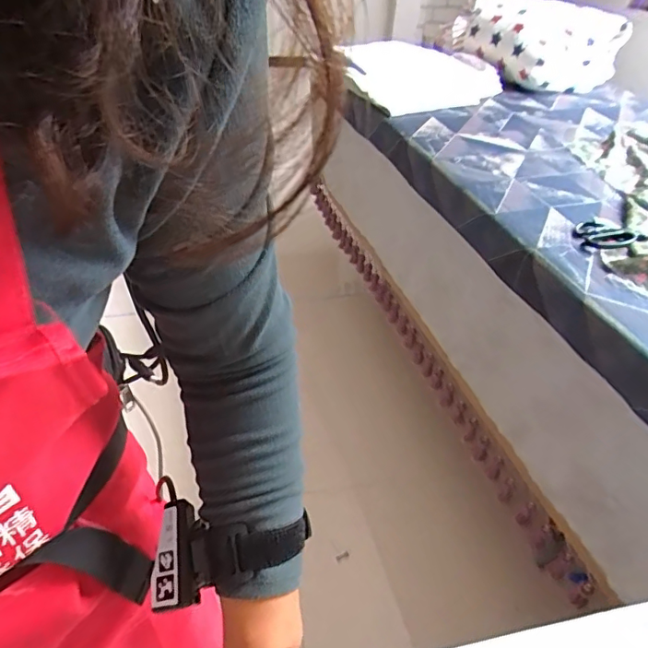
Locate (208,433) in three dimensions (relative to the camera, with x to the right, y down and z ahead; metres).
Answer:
(-0.080, 0.076, 0.359)

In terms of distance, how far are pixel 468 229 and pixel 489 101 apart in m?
0.658

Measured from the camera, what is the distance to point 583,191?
111.4 cm

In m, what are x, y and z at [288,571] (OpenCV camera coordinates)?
(-0.024, 0.164, 0.344)

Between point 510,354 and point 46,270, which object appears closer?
point 46,270

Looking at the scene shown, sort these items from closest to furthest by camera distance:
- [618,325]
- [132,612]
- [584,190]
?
[132,612] < [618,325] < [584,190]

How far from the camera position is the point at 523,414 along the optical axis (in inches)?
38.24

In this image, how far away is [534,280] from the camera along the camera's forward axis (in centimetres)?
87.6

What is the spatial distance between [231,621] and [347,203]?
1.474 meters

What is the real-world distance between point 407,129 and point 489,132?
0.268m

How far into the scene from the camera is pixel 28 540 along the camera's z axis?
28.5cm

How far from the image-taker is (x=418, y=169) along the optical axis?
1.256 metres

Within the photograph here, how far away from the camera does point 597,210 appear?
1.029 metres

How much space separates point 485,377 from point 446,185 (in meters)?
0.435

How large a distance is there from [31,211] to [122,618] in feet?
1.186

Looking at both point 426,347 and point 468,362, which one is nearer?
point 468,362

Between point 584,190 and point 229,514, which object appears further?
point 584,190

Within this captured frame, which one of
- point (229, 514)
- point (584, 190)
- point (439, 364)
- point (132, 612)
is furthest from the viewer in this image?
point (439, 364)

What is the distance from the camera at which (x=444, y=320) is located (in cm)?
122.1

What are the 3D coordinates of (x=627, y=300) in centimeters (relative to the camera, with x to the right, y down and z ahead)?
(47.5, -3.7, 79.9)

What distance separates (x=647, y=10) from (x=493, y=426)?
1.666 m

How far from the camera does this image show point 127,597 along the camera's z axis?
1.270 ft

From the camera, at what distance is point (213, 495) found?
35.4 centimetres
